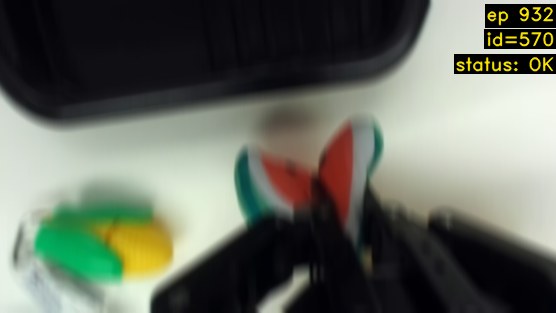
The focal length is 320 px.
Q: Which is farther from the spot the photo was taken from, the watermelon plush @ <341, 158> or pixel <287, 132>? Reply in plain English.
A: pixel <287, 132>
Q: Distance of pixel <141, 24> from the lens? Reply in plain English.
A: 195 millimetres or so.
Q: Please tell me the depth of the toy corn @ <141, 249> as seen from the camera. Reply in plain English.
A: Approximately 199 millimetres.
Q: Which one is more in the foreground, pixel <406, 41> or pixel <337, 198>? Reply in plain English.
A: Pixel <337, 198> is closer to the camera.
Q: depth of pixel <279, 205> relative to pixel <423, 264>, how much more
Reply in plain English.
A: Close to 66 millimetres.
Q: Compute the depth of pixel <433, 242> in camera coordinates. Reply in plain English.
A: The depth is 101 millimetres.
